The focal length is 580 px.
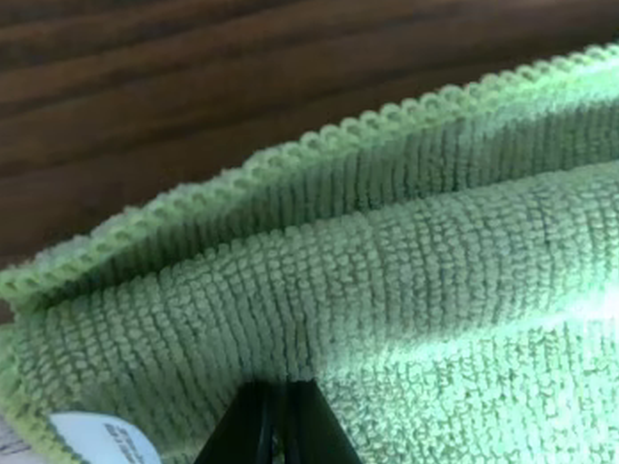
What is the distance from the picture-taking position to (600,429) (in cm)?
10.4

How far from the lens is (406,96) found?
0.285 feet

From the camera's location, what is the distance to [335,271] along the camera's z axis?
82mm

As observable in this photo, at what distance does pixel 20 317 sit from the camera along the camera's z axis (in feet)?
0.264

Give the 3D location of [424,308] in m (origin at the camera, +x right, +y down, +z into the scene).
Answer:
(0.017, 0.011, 0.086)

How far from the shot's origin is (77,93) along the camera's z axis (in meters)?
0.078

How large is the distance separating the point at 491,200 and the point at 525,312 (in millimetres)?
18

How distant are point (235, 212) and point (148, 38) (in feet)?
0.089

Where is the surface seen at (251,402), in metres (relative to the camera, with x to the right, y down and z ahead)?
(-0.008, 0.024, 0.084)

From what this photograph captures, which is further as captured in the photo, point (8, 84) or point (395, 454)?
point (395, 454)

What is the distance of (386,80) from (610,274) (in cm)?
4.4

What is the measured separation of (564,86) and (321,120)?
1.43 inches

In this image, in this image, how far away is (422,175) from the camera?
0.287ft

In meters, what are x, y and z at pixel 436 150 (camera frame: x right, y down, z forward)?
(0.019, -0.012, 0.086)

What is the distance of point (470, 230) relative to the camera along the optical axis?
0.279ft

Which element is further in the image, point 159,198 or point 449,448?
point 449,448

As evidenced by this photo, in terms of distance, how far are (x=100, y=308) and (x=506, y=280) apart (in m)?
0.059

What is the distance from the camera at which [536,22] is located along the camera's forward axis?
3.41 inches

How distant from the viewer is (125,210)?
82 millimetres
